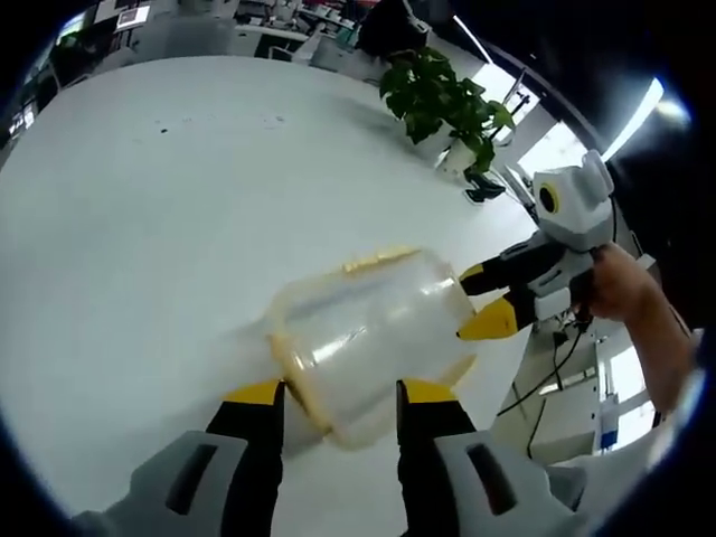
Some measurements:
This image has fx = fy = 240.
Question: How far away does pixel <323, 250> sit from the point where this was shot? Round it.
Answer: About 25 centimeters.

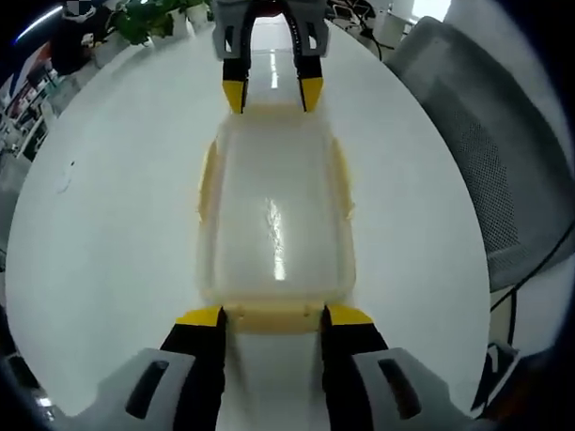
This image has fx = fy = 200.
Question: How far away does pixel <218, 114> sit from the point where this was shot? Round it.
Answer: About 20 centimeters.

